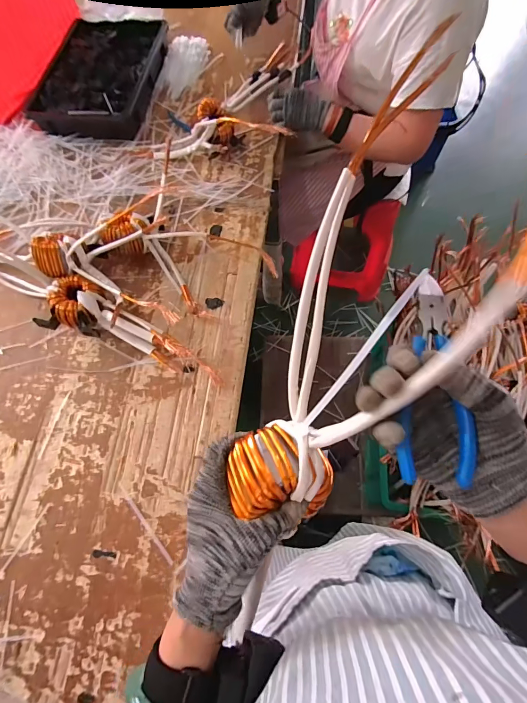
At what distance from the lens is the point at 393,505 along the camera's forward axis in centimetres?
79.7

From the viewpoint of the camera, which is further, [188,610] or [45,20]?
[45,20]

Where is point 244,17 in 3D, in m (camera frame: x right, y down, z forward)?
(-0.047, -0.820, 0.858)

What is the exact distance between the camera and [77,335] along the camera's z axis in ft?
2.023

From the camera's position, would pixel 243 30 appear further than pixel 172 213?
Yes

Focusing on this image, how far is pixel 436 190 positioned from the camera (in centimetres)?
177.5

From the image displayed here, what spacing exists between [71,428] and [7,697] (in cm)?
33.6

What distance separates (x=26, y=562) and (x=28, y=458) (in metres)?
0.145

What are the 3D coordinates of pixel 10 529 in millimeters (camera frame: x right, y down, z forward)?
(-375, 263, 516)

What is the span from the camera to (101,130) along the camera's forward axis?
79.3cm

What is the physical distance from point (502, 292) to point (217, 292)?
0.488m

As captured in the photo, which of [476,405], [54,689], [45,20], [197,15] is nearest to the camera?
[476,405]

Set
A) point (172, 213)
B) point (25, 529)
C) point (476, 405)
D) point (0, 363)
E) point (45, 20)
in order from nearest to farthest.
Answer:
point (476, 405) → point (25, 529) → point (0, 363) → point (172, 213) → point (45, 20)

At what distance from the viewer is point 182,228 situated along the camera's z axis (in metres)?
0.685

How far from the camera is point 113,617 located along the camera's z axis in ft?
1.513

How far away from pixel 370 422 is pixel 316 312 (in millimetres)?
96

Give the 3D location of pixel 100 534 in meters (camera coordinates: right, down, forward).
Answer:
(-0.234, 0.262, 0.500)

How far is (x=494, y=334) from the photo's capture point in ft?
2.757

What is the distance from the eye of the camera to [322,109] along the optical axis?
755 millimetres

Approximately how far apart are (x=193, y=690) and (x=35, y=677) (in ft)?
1.191

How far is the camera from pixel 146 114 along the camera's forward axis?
32.74 inches

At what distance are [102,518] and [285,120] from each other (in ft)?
2.762

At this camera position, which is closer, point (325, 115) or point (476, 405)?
point (476, 405)
